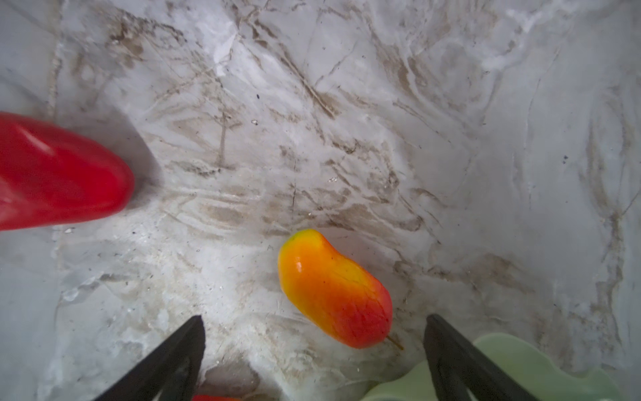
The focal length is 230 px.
Question: Planning a pinch grasp on the red-orange-yellow oval fruit @ (332,290): how wide is it, in cm? Format: JSON
Answer: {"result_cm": 3.8}

